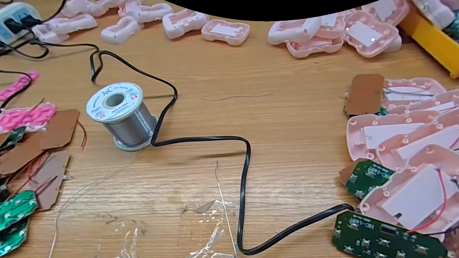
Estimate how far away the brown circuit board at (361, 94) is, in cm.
28.2
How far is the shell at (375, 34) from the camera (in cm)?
34.8
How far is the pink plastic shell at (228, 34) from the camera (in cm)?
41.4
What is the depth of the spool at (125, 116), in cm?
27.1
